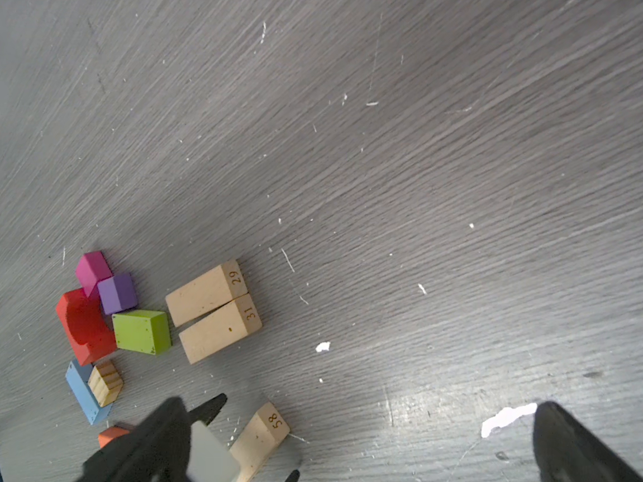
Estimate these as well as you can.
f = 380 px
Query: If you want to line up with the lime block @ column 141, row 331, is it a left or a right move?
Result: Left, no doubt.
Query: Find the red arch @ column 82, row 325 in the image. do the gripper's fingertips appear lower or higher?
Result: The gripper's fingertips are lower in the image.
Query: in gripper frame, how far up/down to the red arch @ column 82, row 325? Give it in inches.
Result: The TCP, moving up or down in the tool frame to center on the red arch @ column 82, row 325, needs to go 7 inches down.
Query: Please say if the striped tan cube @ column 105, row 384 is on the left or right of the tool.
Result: Left.
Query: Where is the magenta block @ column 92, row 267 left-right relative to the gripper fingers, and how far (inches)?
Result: It's 10 inches left.
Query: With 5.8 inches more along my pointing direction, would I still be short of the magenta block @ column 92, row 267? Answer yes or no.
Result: yes
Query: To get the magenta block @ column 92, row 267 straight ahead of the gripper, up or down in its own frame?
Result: For pointing at the magenta block @ column 92, row 267, the required vertical shift in the end effector's frame is down.
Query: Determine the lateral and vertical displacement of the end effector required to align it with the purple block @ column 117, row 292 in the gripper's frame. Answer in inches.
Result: Aligning the claw with the purple block @ column 117, row 292 in gripper coordinates takes 8 inches left and 5 inches down.
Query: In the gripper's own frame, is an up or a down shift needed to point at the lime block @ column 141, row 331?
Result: To aim directly at the lime block @ column 141, row 331, the end effector must shift, in its own frame, down.
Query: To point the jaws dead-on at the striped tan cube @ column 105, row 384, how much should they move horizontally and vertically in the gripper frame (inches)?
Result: The alignment correction needed for the striped tan cube @ column 105, row 384 in gripper coordinates is 10 inches left and 9 inches down.
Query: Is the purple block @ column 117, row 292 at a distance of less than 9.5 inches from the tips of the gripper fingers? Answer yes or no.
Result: no
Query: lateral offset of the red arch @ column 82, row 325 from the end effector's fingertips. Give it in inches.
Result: 10 inches left to line up with the red arch @ column 82, row 325.
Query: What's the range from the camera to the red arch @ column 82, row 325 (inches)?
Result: Roughly 14 inches from the viewpoint.
